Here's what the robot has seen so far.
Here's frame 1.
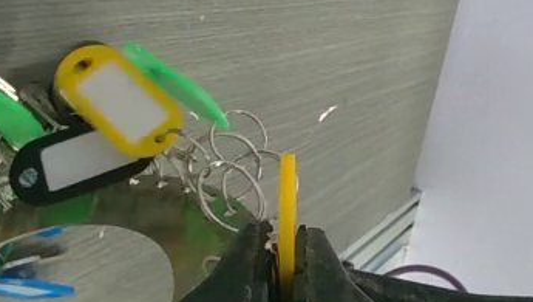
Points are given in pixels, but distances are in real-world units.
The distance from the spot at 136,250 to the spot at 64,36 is 5 in.
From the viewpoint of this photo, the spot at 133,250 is 13 in away.
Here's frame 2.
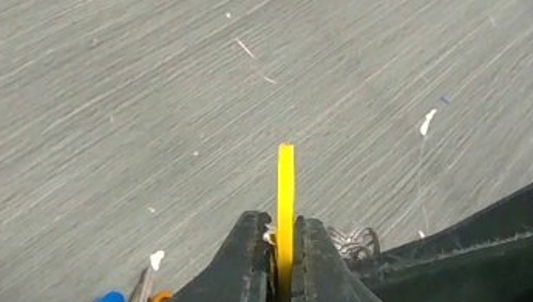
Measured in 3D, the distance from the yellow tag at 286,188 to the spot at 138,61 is 11 in.
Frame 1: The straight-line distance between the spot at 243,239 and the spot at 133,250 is 9 in.
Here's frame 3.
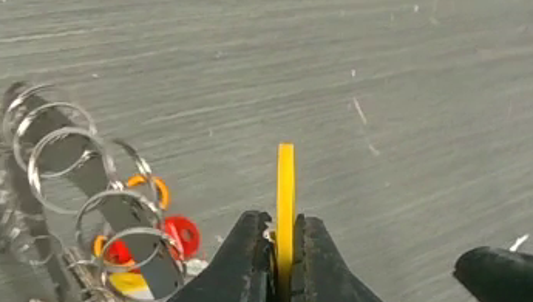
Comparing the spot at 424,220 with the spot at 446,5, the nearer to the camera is the spot at 424,220.
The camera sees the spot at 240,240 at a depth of 5 in.
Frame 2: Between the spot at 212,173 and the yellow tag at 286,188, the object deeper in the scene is the spot at 212,173.
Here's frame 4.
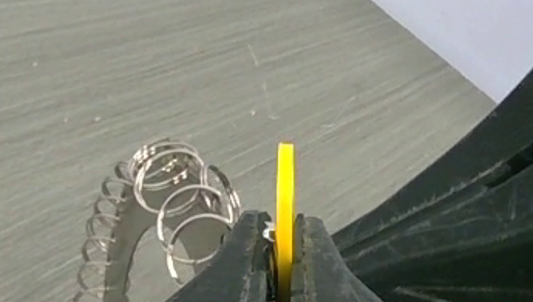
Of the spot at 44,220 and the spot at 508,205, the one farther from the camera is the spot at 44,220.
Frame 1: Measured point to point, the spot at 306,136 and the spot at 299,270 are 14 in apart.
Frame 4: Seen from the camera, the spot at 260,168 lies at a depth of 19 in.
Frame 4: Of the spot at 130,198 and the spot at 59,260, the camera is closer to the spot at 130,198.
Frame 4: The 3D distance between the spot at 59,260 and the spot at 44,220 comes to 1 in.
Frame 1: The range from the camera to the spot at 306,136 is 19 in.
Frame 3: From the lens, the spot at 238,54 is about 15 in away.
